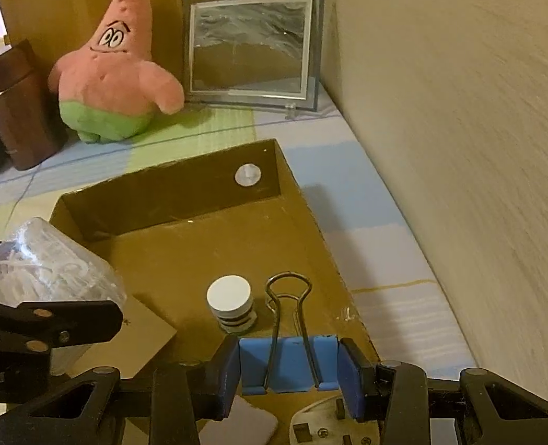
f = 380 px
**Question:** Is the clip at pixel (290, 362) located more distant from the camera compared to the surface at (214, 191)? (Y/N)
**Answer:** N

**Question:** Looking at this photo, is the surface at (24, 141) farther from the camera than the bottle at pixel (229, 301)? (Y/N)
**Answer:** Y

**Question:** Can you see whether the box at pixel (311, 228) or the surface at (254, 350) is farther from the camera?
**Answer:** The box at pixel (311, 228) is further away.

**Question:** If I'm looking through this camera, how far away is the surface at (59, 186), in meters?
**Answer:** Depth: 0.475 meters.

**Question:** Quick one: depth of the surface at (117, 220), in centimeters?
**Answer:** The camera is 36.2 centimeters from the surface at (117, 220).

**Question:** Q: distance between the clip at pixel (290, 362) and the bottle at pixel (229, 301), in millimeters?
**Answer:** I get 140 millimeters.

